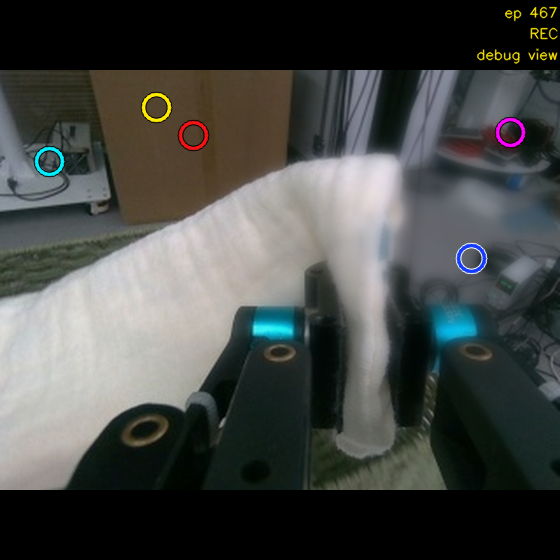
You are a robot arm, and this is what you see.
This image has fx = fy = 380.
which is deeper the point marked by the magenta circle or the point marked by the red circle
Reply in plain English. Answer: The point marked by the magenta circle lies farther out.
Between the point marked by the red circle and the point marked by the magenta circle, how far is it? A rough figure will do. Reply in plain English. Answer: My estimate is 8 feet.
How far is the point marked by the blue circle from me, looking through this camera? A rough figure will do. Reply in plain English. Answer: Roughly 6 feet.
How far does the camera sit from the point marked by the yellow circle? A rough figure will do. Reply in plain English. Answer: About 5 feet.
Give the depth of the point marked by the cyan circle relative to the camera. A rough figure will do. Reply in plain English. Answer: Its depth is about 6 feet.
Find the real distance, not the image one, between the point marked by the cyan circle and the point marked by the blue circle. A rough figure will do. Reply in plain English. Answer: Around 7 feet, point to point.
